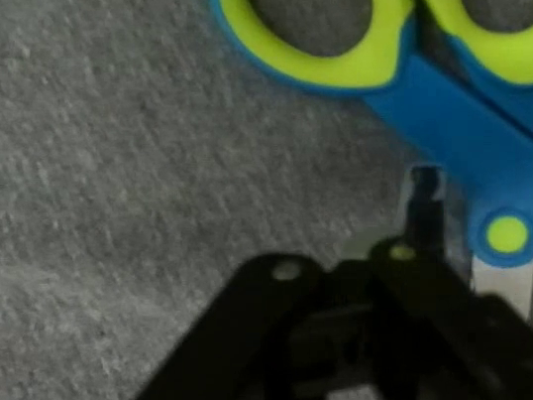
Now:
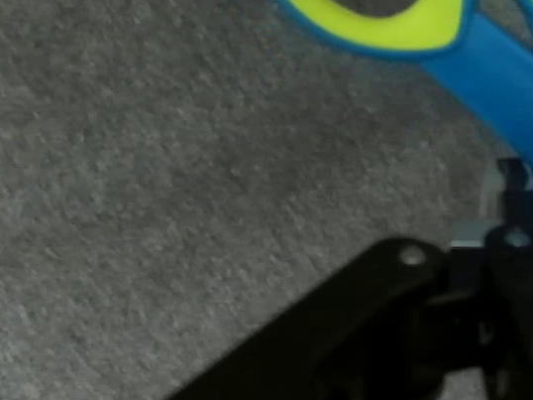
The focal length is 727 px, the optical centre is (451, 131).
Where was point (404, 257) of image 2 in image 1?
on the gripper
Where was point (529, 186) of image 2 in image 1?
on the gripper
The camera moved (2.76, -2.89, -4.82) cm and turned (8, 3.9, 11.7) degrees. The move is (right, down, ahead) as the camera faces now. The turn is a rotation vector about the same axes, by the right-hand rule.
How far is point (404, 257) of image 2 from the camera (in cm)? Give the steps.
Match in image 1: it moves with the camera, so can't triangulate
Depth by eye ≈ 11.8 cm
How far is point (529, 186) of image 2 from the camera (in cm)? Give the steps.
Match in image 1: it moves with the camera, so can't triangulate
Depth by eye ≈ 15.2 cm
